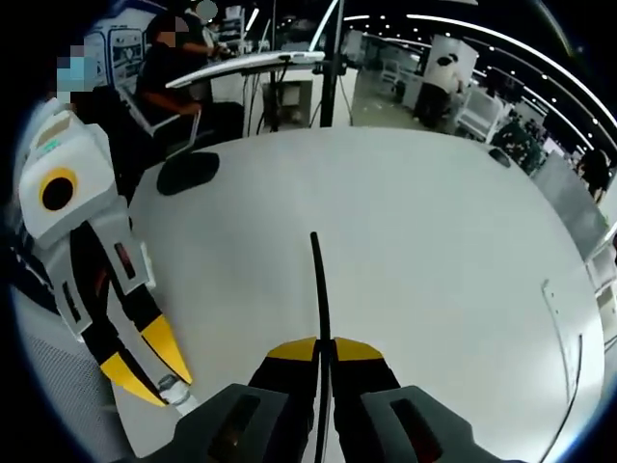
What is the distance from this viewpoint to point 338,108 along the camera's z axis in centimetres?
146.2

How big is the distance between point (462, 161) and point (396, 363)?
1.470ft

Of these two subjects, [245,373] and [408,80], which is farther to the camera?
[408,80]

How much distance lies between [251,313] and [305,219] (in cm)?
10.8

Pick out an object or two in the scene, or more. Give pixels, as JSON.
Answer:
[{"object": "cable", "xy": [317, 275]}]

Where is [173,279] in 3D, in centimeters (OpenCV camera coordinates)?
(-13.8, 3.8, 15.7)

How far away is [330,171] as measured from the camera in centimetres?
26.6

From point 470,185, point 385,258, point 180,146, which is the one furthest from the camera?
point 180,146

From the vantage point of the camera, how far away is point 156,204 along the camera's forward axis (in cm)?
21.2

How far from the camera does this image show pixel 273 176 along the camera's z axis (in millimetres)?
252

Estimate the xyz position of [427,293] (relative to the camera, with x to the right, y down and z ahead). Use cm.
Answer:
(10.4, 5.1, 16.9)

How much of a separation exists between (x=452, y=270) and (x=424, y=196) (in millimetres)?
117

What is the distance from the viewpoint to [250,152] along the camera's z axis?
285 mm

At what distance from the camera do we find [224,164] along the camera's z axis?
26.4 centimetres

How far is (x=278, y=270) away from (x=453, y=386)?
0.19m

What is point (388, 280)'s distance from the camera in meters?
0.17

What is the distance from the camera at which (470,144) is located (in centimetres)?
46.1

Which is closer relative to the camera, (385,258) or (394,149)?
(385,258)
